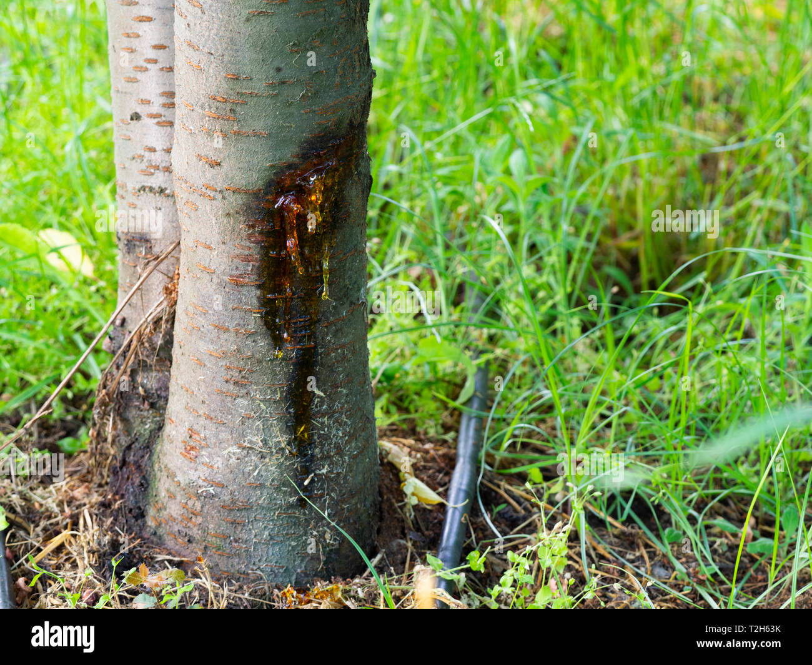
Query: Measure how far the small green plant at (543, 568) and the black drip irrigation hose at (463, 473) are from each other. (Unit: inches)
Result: Roughly 4.8 inches
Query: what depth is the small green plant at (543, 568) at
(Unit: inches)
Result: Roughly 24.6 inches
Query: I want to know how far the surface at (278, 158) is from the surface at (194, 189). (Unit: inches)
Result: Roughly 2.2 inches
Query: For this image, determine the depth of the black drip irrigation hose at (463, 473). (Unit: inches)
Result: Roughly 28.8 inches
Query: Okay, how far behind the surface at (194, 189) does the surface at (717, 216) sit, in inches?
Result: Roughly 15.5 inches
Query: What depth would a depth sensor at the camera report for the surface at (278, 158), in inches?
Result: Roughly 22.6 inches
